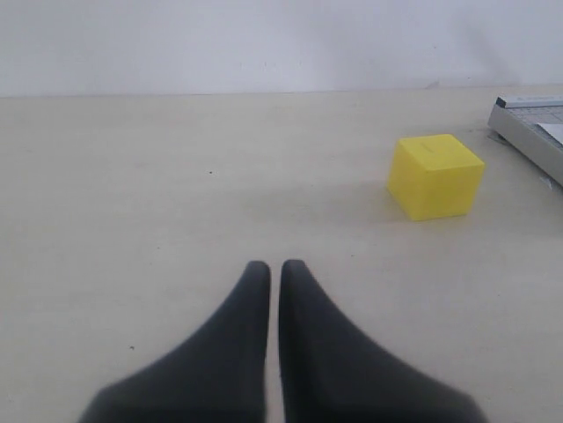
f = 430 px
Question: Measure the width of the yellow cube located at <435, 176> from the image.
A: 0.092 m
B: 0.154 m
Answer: A

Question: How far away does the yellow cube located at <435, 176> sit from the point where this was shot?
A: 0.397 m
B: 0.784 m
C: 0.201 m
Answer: A

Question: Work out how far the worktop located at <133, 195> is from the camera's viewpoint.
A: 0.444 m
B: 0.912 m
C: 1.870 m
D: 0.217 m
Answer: A

